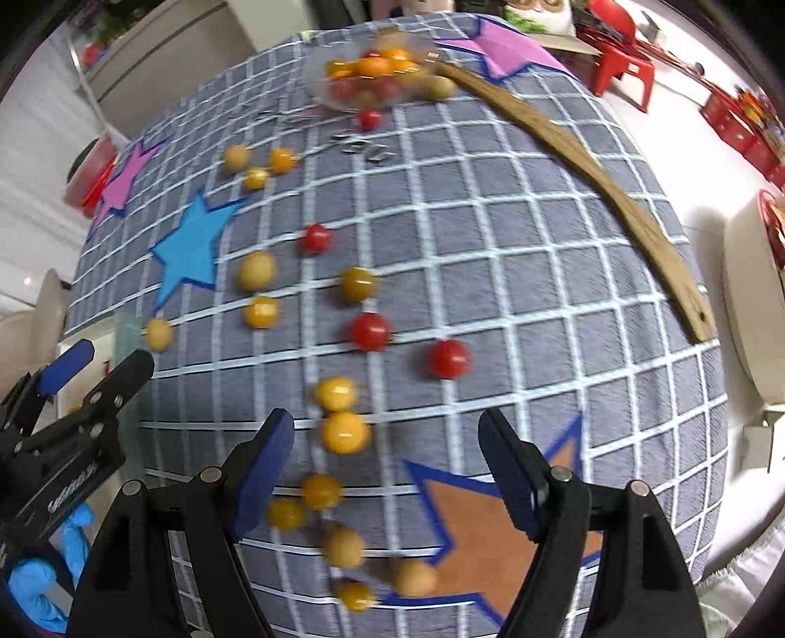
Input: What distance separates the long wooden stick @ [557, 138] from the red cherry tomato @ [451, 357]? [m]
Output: Close to 0.198m.
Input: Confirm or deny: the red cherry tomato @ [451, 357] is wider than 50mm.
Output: no
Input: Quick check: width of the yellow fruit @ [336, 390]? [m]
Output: I'd put it at 0.021m.
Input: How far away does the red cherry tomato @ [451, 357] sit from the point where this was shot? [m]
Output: The depth is 0.148m.
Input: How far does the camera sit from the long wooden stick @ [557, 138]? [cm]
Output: 17.3cm.
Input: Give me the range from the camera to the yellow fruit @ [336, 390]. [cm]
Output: Its depth is about 15.6cm.
